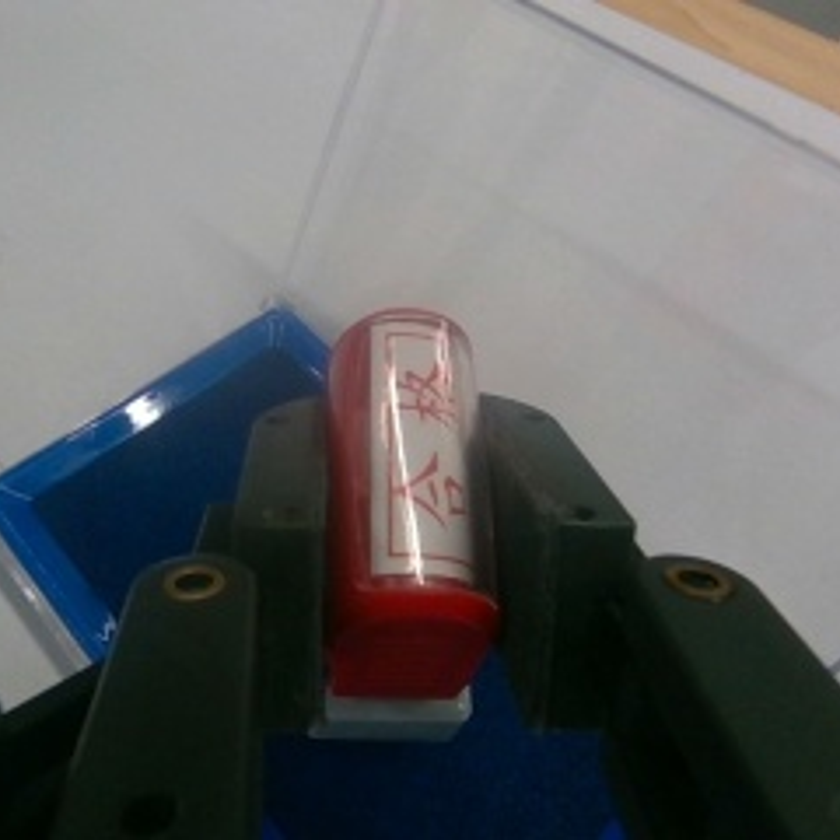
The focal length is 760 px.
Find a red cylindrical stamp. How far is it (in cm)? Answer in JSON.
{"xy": [411, 607], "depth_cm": 8.4}
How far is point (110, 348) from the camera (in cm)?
20.0
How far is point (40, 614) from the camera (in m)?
0.15
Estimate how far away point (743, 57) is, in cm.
33.0
